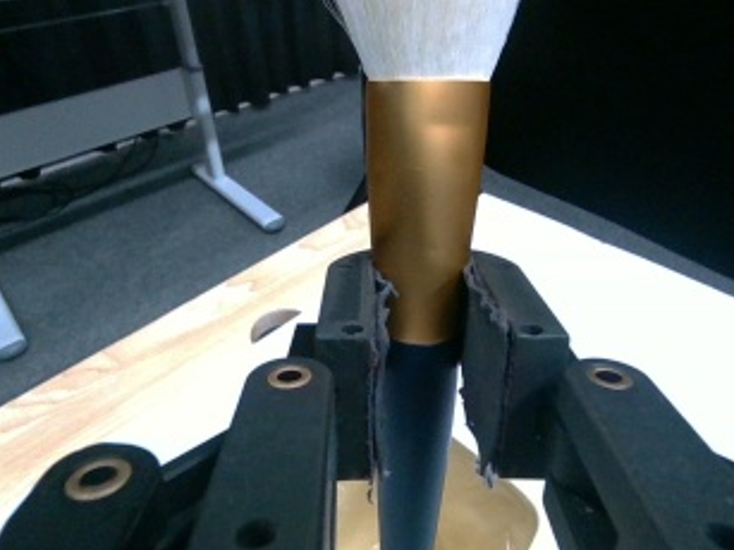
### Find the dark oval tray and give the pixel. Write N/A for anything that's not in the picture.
N/A

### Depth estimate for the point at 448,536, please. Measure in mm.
229 millimetres

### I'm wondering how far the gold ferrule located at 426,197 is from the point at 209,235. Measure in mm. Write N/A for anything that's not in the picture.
1603 millimetres

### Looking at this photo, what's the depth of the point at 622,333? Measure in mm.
370 millimetres

